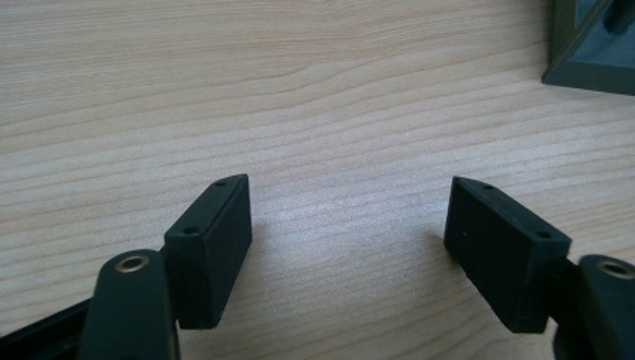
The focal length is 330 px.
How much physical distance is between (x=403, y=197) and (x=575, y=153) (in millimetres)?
74

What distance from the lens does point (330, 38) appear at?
0.517 feet

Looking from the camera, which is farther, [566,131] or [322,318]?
[566,131]

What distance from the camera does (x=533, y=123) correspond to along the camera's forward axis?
0.13m

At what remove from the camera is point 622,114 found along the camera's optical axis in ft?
0.45

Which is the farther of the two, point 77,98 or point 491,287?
point 77,98

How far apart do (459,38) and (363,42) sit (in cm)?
4.8

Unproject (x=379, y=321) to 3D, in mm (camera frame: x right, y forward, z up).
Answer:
(19, 97, -43)

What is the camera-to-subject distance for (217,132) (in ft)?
0.42

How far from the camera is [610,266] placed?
2.26 inches

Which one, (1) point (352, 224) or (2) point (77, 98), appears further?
(2) point (77, 98)

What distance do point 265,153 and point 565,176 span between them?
0.11 metres

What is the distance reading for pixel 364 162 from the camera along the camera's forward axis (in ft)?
0.41

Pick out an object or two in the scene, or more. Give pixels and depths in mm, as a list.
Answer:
- basket (592,45): 132 mm

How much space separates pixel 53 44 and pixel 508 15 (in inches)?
8.98

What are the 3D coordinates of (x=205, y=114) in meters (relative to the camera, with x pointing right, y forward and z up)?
(-0.045, 0.134, 0.027)

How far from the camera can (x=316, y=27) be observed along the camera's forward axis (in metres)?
0.16

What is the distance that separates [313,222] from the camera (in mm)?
112
